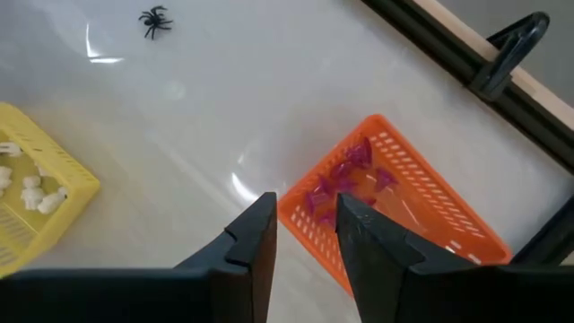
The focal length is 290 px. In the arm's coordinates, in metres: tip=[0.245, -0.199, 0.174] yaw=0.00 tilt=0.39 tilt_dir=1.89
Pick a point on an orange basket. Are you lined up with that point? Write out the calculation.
Orange basket: at (395, 193)
Where the gripper would land: (320, 182)
Gap right in the image ≈ 0.069 m
Gap up in the image ≈ -0.010 m
Image right, in the arm's axes = (cos(yaw), sin(yaw)) = (cos(0.00), sin(0.00)) = (1.000, 0.000)
Image up, in the arm's axes = (-sin(yaw), cos(yaw)) = (0.000, 1.000)
Move = gap right * image right + gap up * image up = 0.069 * (1.000, 0.000) + (-0.010) * (0.000, 1.000) = (0.069, -0.010) m
New position = tip + move = (0.245, -0.199) + (0.069, -0.010) = (0.314, -0.209) m
Length of the move = sqrt(0.069^2 + (-0.010)^2) = 0.070 m
Lined up (within 0.02 m)? 0.070 >= 0.02, so no
